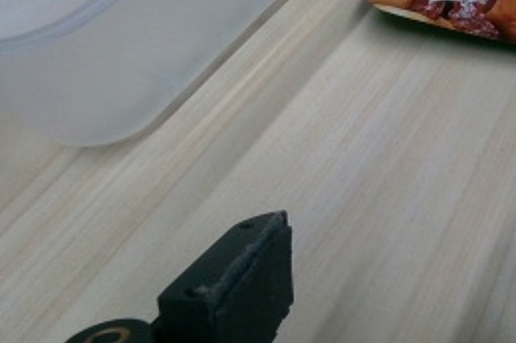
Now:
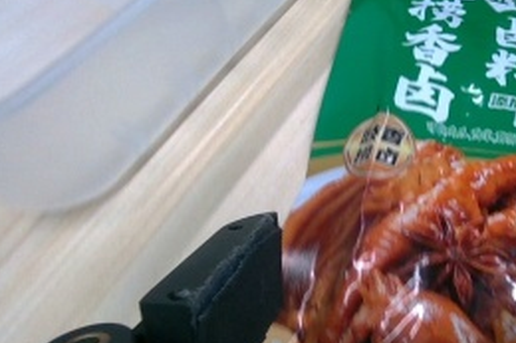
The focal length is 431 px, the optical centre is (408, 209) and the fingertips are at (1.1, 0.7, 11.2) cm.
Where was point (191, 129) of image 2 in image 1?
[221, 80]
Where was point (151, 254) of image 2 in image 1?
[181, 194]
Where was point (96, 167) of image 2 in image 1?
[131, 107]
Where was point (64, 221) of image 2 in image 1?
[100, 158]
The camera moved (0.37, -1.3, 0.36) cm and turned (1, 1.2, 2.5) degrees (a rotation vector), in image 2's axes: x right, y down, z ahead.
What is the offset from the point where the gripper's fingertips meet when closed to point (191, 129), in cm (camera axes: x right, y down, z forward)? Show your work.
Same point in image 1: (221, 80)
Lens distortion: small
Corrected for the turn = (221, 80) rotated by (-1, -1.2, -2.5) degrees = (206, 95)
Shift in y = 95 - 129 = -34 px
Pixels from centre = 95 - 209 = -114 px
Depth = (focal length * move down - pixels from centre * move ahead) / shift = (431 * (-1.3) - (-114) * 0.36) / (-34) = (-560.3 - (-41.04)) / (-34) = -519.26 / (-34) = 15.3 cm
Right of the camera = (x - centre x) * depth / focal length = (191 - 408) * 15.3 / 431 = -7.7 cm
Down from the camera = (y - centre y) * depth / focal length = (129 - 209) * 15.3 / 431 = -2.8 cm
From the fingertips = (right, down, depth) - fingertips = (-7.7, -2.8, 15.3) - (1.1, 0.7, 11.2) = (-8.8, -3.5, 4.1) cm
Between the fingers? no
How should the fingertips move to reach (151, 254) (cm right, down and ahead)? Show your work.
Same point in image 1: (181, 194)
Lens distortion: small
Corrected for the turn = (181, 194) rotated by (-1, -1.2, -2.5) degrees = (169, 212)
Shift in y = 212 - 254 = -42 px
Pixels from centre = 212 - 209 = 3 px
Depth = (focal length * move down - pixels from centre * move ahead) / shift = (431 * (-1.3) - 3 * 0.36) / (-42) = (-560.3 - 1.08) / (-42) = -561.38 / (-42) = 13.4 cm
Right of the camera = (x - centre x) * depth / focal length = (151 - 408) * 13.4 / 431 = -8.0 cm
Down from the camera = (y - centre y) * depth / focal length = (254 - 209) * 13.4 / 431 = 1.4 cm
From the fingertips = (right, down, depth) - fingertips = (-8.0, 1.4, 13.4) - (1.1, 0.7, 11.2) = (-9.1, 0.7, 2.2) cm
Between the fingers? no
